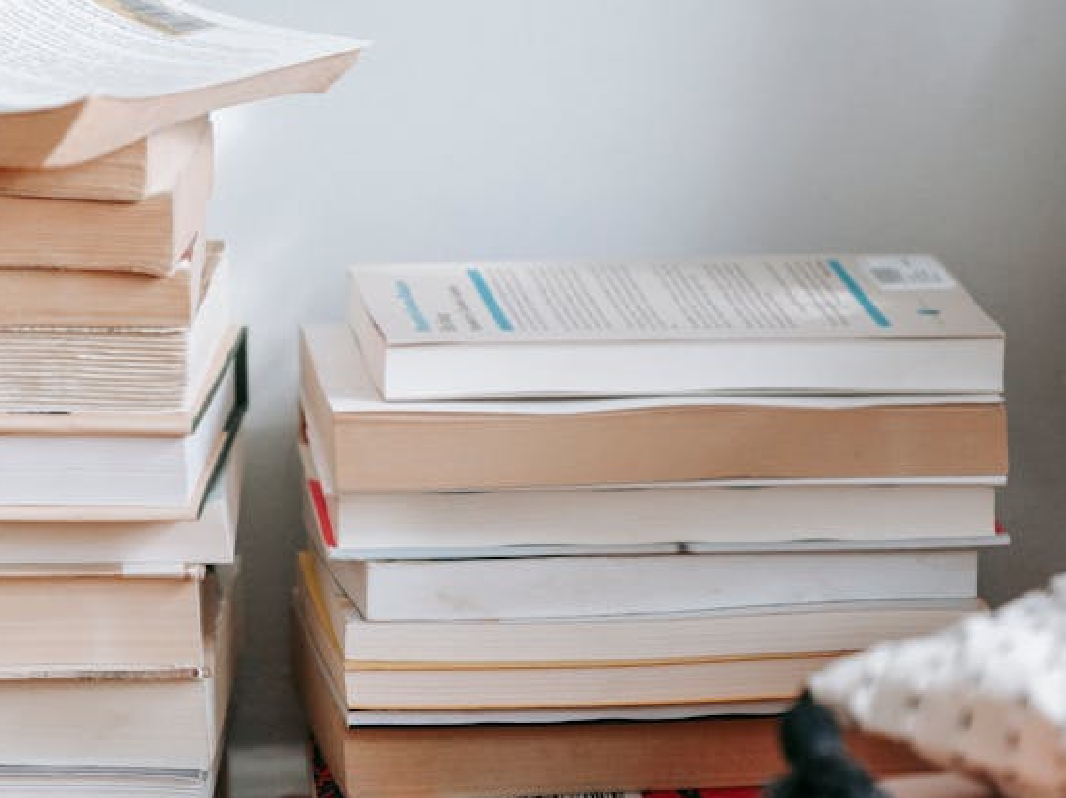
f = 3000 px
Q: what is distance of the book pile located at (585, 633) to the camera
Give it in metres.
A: Around 0.926 m.
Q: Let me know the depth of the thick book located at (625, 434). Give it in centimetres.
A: Around 90.9 cm.
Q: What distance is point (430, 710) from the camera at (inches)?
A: Around 36.6 in.
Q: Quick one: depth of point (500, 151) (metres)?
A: Around 1.059 m.
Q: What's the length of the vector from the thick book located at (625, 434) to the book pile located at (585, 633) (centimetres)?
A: Around 6.5 cm.
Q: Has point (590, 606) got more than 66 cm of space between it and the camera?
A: Yes.
